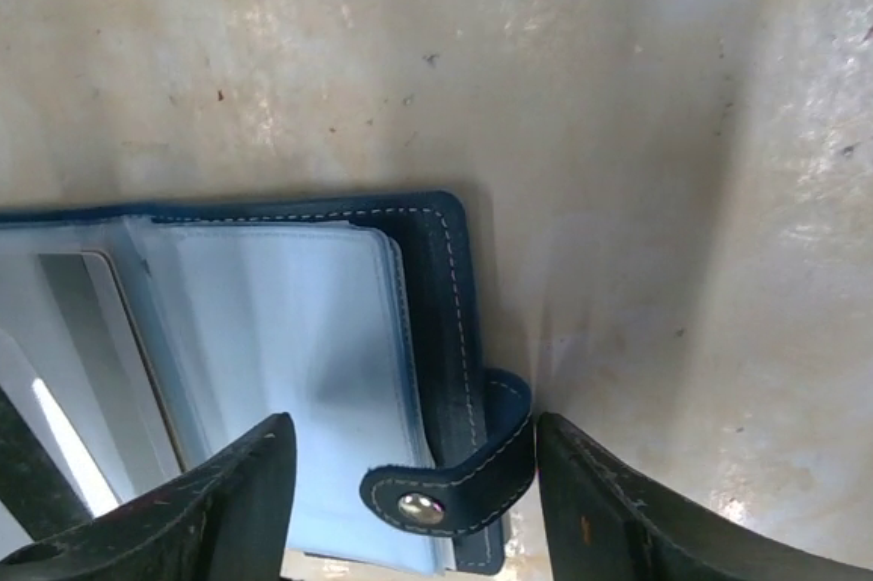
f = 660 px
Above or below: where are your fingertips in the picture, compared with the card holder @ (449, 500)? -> above
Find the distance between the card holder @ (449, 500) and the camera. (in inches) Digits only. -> 5.1
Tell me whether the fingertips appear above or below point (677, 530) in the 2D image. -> above
